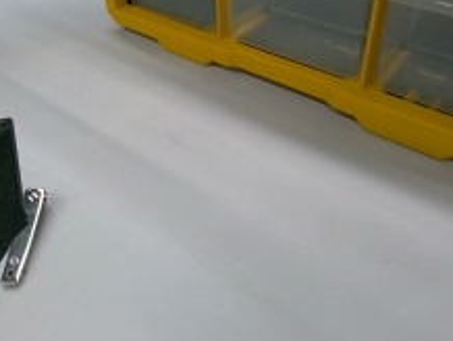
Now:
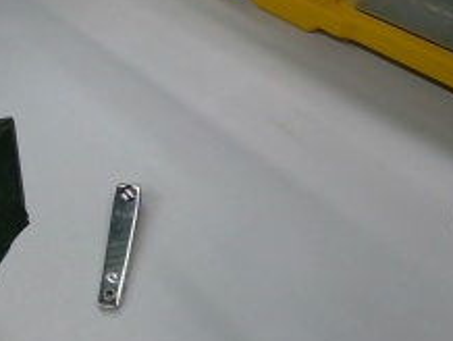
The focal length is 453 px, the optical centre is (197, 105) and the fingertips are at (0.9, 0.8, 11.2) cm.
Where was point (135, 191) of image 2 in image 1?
[39, 193]
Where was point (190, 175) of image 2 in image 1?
[92, 181]
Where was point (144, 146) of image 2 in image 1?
[55, 162]
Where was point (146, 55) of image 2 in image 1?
[66, 94]
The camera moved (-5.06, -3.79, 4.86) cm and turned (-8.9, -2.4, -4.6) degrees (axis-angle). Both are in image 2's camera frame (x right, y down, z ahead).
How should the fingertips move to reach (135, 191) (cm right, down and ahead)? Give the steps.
In image 1: (39, 193)
Lens distortion: small
Corrected for the turn = (39, 193) rotated by (8.9, 2.4, 4.6) degrees = (59, 109)
Disparity in y = 109 - 191 = -82 px
Pixels from centre = 109 - 105 = 4 px
Depth = (focal length × move down - pixels from centre × move ahead) / disparity = (453 × (-3.79) - 4 × 4.86) / (-82) = (-1716.87 - 19.44) / (-82) = -1736.31 / (-82) = 21.2 cm
Right of the camera = (x - centre x) × depth / focal length = (135 - 197) × 21.2 / 453 = -2.9 cm
Down from the camera = (y - centre y) × depth / focal length = (191 - 105) × 21.2 / 453 = 4.0 cm
Offset = (right, down, depth) - fingertips = (-2.9, 4.0, 21.2) - (0.9, 0.8, 11.2) = (-3.8, 3.2, 10.0) cm
Between the fingers? no
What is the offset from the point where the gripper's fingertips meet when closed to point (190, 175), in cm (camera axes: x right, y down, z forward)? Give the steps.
In image 1: (92, 181)
Lens distortion: small
Corrected for the turn = (92, 181) rotated by (8.9, 2.4, 4.6) degrees = (110, 102)
Disparity in x = 110 - 190 = -80 px
Pixels from centre = 110 - 197 = -87 px
Depth = (focal length × move right - pixels from centre × move ahead) / disparity = (453 × (-5.06) - (-87) × 4.86) / (-80) = (-2292.18 - (-422.82)) / (-80) = -1869.36 / (-80) = 23.4 cm
Right of the camera = (x - centre x) × depth / focal length = (190 - 197) × 23.4 / 453 = -0.4 cm
Down from the camera = (y - centre y) × depth / focal length = (175 - 105) × 23.4 / 453 = 3.6 cm
Offset = (right, down, depth) - fingertips = (-0.4, 3.6, 23.4) - (0.9, 0.8, 11.2) = (-1.3, 2.8, 12.2) cm
Between the fingers? no
